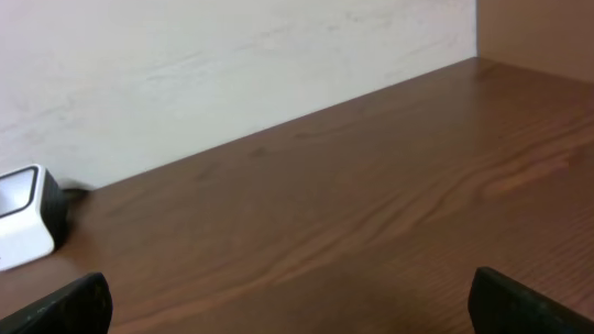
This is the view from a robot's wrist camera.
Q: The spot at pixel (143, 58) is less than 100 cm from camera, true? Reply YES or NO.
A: YES
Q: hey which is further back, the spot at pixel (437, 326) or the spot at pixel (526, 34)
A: The spot at pixel (526, 34)
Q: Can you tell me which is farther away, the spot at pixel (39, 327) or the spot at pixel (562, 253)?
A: The spot at pixel (562, 253)
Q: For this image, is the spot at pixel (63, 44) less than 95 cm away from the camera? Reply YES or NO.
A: YES
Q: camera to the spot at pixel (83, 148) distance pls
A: 54.2 cm
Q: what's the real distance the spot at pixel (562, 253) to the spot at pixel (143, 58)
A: 53.6 cm
